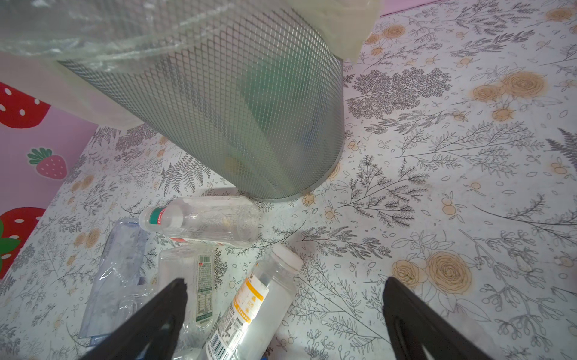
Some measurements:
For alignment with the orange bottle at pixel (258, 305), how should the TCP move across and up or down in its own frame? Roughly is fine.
left by 3 centimetres / down by 12 centimetres
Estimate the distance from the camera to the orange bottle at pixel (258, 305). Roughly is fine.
roughly 21 centimetres
